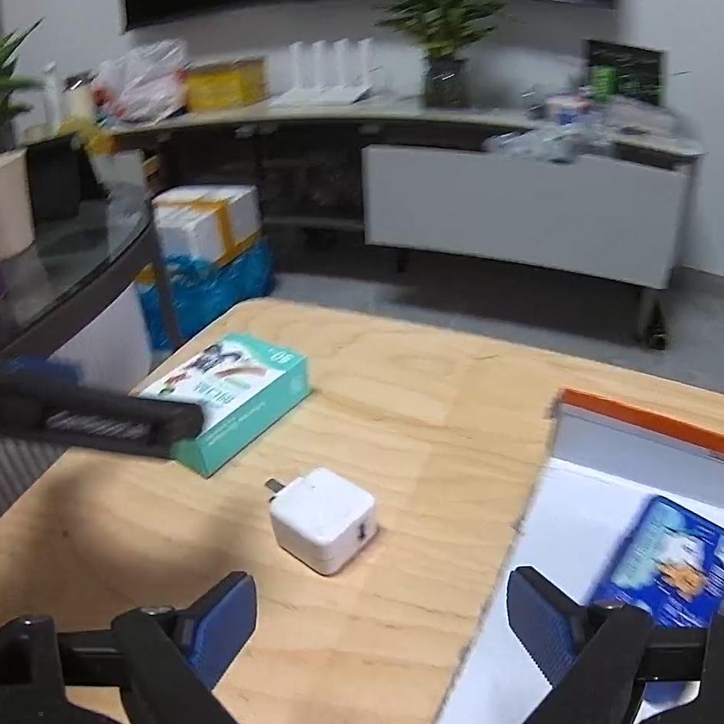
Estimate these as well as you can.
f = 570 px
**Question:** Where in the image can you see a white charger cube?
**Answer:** 325,519

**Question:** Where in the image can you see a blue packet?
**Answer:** 674,565

